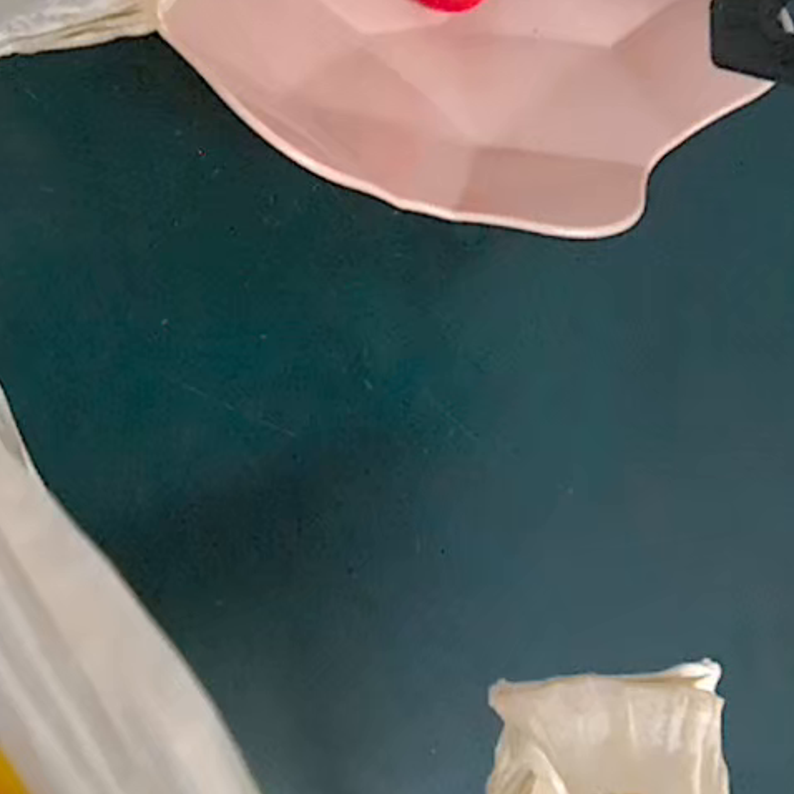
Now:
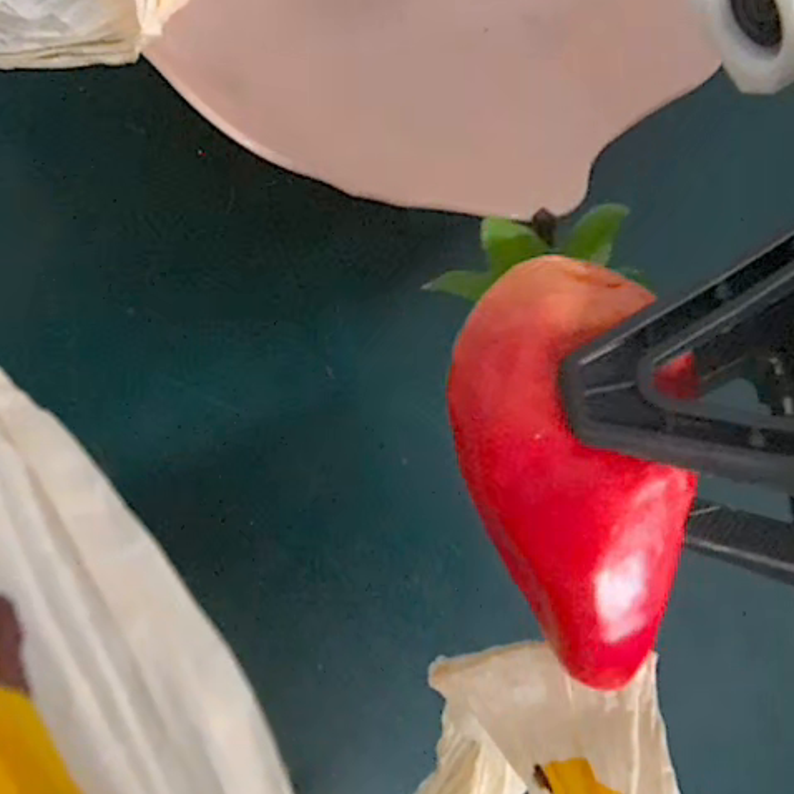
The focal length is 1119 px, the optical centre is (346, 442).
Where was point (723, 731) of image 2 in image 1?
[769, 764]
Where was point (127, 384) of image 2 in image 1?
[160, 399]
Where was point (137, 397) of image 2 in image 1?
[170, 413]
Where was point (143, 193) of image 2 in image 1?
[179, 198]
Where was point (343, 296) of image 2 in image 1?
[383, 308]
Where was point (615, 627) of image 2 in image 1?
moved
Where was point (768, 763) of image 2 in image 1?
out of view
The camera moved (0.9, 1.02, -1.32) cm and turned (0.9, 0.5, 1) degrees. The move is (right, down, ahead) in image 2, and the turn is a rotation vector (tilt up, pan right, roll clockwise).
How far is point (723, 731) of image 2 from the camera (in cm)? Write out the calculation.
Match in image 1: (769, 764)
Lens distortion: small, but non-square pixels can throw off triangulation
Depth ≈ 39.4 cm
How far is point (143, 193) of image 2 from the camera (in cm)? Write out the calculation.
Match in image 1: (179, 198)
Lens distortion: small, but non-square pixels can throw off triangulation
Depth ≈ 33.7 cm
